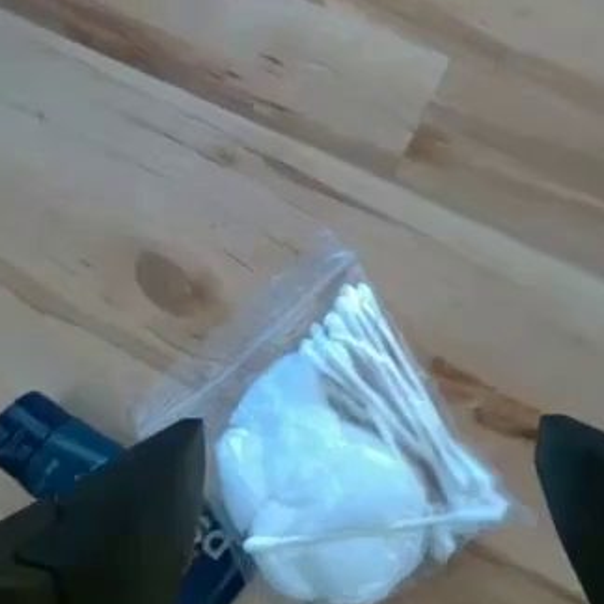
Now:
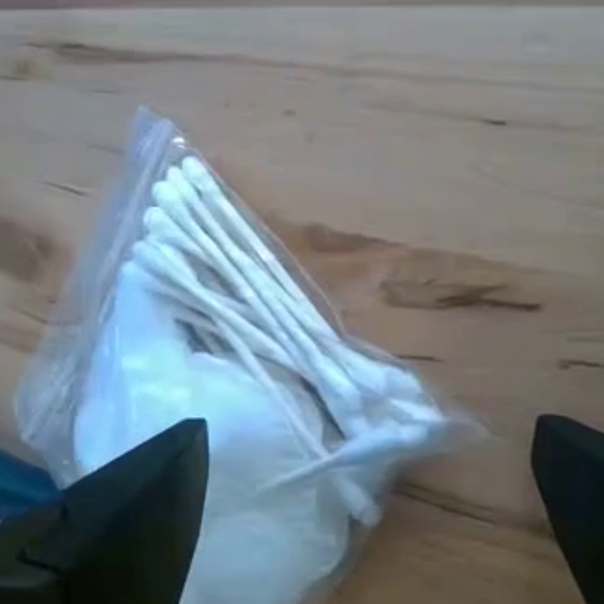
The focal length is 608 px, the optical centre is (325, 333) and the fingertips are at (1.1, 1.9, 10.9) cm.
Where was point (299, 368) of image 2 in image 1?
[425, 454]
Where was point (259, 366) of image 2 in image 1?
[394, 446]
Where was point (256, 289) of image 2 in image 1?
[402, 395]
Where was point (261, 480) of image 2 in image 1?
[392, 521]
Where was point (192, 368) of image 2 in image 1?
[348, 436]
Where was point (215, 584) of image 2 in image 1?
[334, 583]
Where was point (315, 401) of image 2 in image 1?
[428, 476]
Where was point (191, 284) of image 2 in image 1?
[359, 379]
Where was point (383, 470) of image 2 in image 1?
[473, 532]
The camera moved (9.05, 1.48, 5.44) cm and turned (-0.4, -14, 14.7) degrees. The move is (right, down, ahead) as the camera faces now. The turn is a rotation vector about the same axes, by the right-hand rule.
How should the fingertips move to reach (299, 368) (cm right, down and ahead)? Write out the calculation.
Match in image 1: (425, 454)
Lens distortion: small
Corrected for the turn = (425, 454) rotated by (0.4, 14, -14.7) degrees = (616, 408)
Parallax in x = 616 - 299 = 317 px
Pixels from centre = 616 - 325 = 291 px
Depth = (focal length · move right - pixels from centre · move ahead) / parallax = (608 · 9.05 - 291 · 5.44) / 317 = (5502.4 - 1583.04) / 317 = 3919.36 / 317 = 12.4 cm
Right of the camera = (x - centre x) · depth / focal length = (299 - 325) · 12.4 / 608 = -0.5 cm
Down from the camera = (y - centre y) · depth / focal length = (368 - 333) · 12.4 / 608 = 0.7 cm
From the fingertips = (right, down, depth) - fingertips = (-0.5, 0.7, 12.4) - (1.1, 1.9, 10.9) = (-1.6, -1.2, 1.5) cm
Between the fingers? no
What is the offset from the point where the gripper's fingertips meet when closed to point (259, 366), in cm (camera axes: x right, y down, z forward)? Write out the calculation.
Match in image 1: (394, 446)
Lens distortion: small
Corrected for the turn = (394, 446) rotated by (0.4, 14, -14.7) degrees = (579, 407)
Parallax in x = 579 - 259 = 320 px
Pixels from centre = 579 - 325 = 254 px
Depth = (focal length · move right - pixels from centre · move ahead) / parallax = (608 · 9.05 - 254 · 5.44) / 320 = (5502.4 - 1381.76) / 320 = 4120.64 / 320 = 12.9 cm
Right of the camera = (x - centre x) · depth / focal length = (259 - 325) · 12.9 / 608 = -1.4 cm
Down from the camera = (y - centre y) · depth / focal length = (366 - 333) · 12.9 / 608 = 0.7 cm
From the fingertips = (right, down, depth) - fingertips = (-1.4, 0.7, 12.9) - (1.1, 1.9, 10.9) = (-2.5, -1.2, 2.0) cm
Between the fingers? no
